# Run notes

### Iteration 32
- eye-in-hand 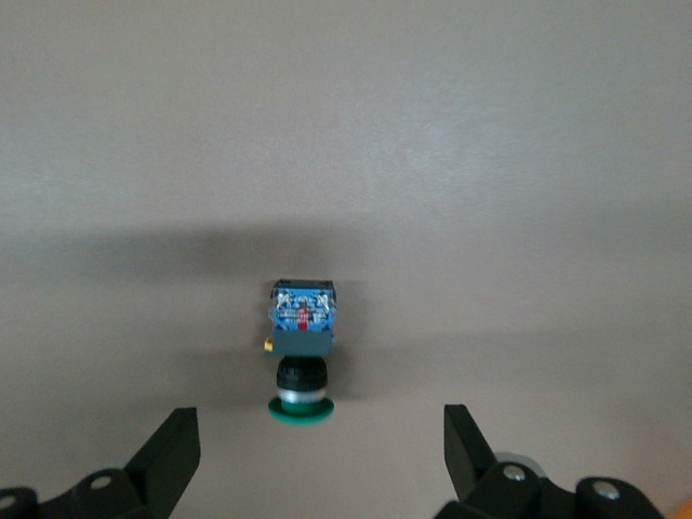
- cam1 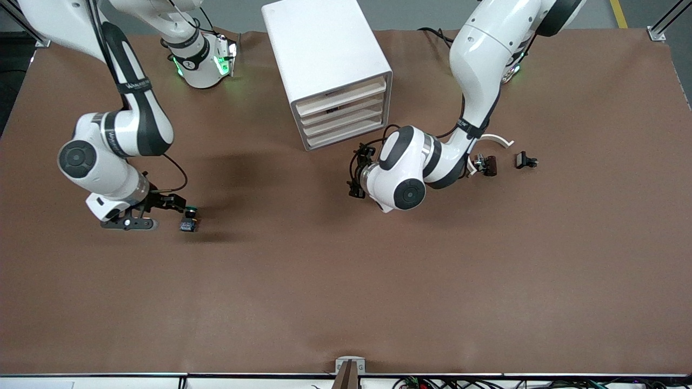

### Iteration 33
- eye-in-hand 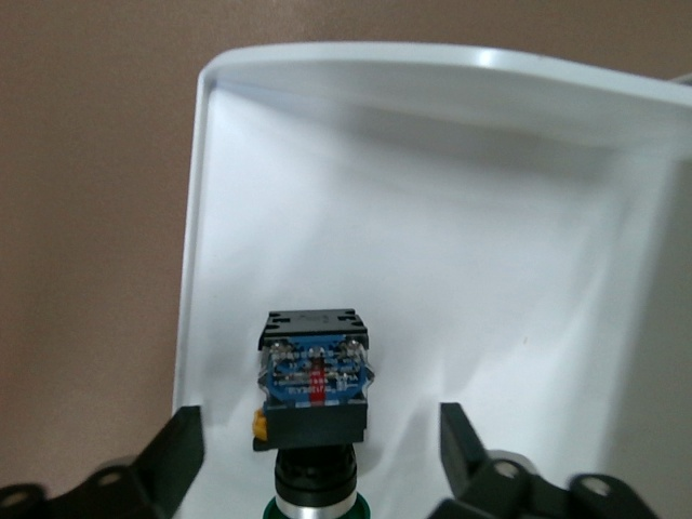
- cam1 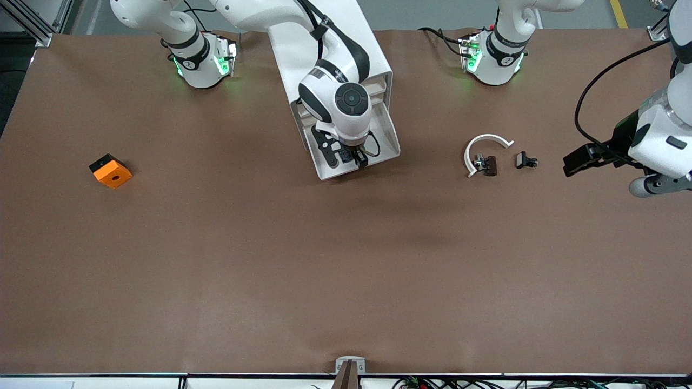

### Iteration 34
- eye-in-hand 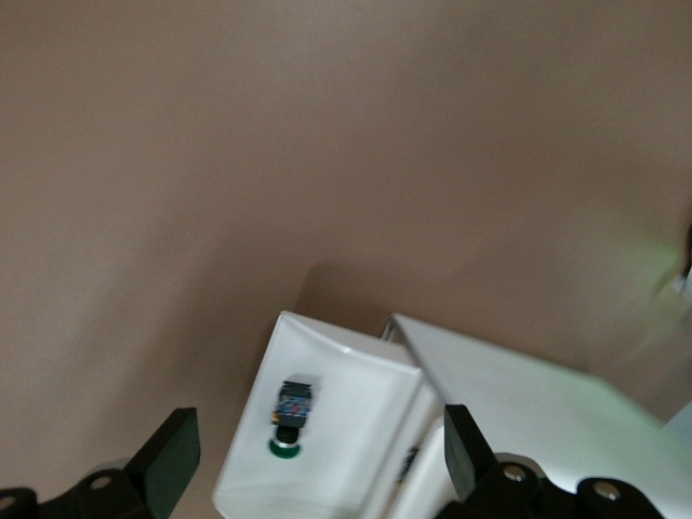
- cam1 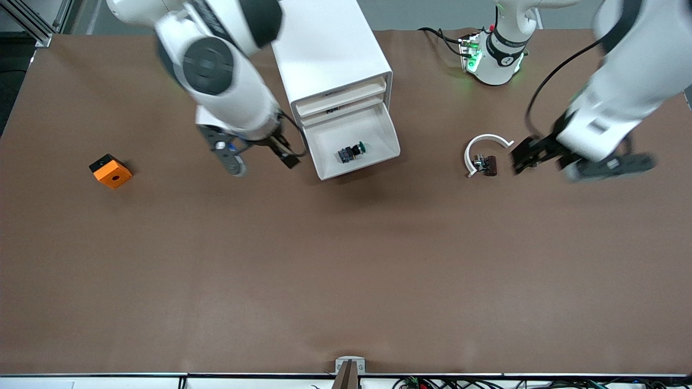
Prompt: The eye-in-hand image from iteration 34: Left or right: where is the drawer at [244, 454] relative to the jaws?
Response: Left!

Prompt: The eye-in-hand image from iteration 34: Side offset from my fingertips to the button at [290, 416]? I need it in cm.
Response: Just about 5 cm left.

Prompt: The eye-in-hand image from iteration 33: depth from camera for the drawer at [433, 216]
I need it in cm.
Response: It's 16 cm away.

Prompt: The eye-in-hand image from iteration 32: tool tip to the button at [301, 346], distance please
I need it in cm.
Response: Something like 6 cm.

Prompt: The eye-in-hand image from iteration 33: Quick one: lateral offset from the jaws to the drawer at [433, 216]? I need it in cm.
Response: 4 cm right or so.

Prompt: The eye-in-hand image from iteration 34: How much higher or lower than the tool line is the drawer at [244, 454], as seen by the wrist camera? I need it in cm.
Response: About 20 cm down.

